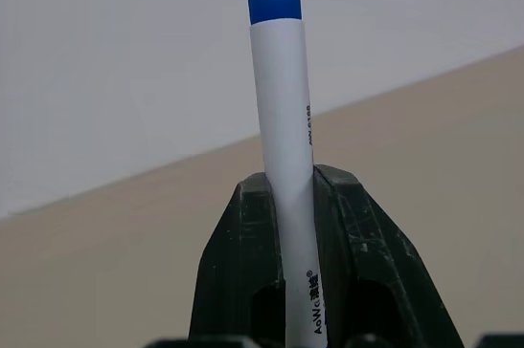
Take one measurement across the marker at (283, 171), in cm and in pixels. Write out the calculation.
Real size: about 1.1 cm
Edges: (266, 173), (313, 169)
Size in the image = sqrt((313 - 266)^2 + (173 - 169)^2) = 47 px
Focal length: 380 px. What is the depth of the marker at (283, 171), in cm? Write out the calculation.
Distance = focal length * real size / size in the image = 380 * 1.1 / 47 = 8.9 cm
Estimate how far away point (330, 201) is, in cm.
7.6
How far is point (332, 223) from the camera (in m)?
0.071
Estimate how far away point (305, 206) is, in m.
0.091
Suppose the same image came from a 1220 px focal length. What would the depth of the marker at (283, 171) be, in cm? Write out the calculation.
Distance = focal length * real size / size in the image = 1220 * 1.1 / 47 = 28.6 cm
